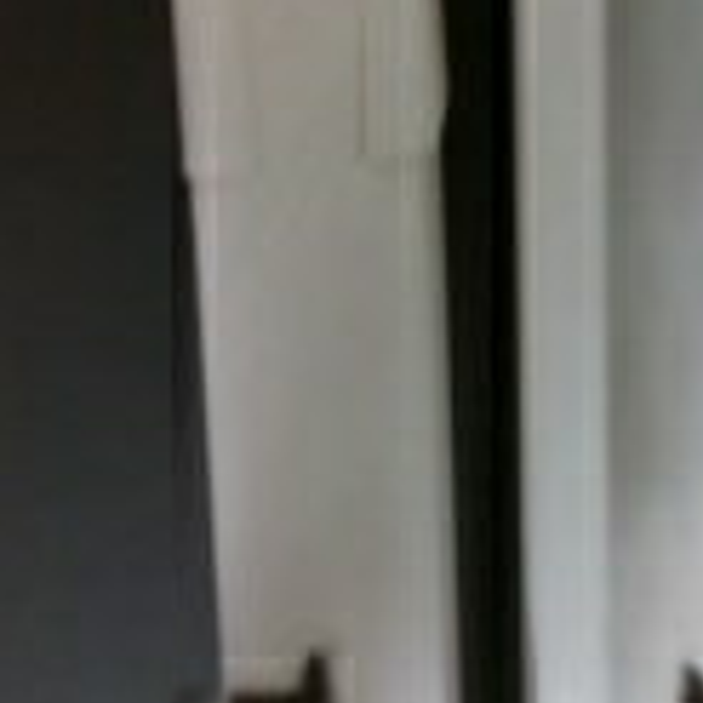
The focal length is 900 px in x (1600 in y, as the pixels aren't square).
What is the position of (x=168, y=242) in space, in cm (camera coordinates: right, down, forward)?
(-2.2, -0.7, 11.0)

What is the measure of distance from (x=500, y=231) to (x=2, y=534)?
0.220 feet

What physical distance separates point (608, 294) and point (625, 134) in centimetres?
1.0

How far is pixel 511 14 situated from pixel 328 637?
40 mm

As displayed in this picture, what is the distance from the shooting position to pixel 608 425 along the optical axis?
10.0 centimetres

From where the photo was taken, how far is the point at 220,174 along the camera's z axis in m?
0.080

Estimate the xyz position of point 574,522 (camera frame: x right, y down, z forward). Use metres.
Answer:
(0.024, 0.011, 0.097)

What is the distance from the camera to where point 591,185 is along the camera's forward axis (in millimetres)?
94

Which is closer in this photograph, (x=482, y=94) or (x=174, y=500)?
(x=482, y=94)

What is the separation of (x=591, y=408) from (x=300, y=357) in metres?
0.035

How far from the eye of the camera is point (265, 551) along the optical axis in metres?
0.084

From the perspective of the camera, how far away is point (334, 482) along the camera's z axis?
83 mm

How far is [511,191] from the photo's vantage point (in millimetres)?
90

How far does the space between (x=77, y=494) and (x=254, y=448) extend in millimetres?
42

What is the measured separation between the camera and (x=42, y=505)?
0.117 metres

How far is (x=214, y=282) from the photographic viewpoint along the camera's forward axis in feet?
0.268

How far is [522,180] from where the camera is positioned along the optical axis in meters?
0.090

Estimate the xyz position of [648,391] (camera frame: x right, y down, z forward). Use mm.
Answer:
(34, 3, 102)

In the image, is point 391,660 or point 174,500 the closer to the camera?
point 391,660

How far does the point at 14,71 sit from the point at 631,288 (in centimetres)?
7.3

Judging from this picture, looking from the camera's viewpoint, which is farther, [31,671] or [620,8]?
[31,671]
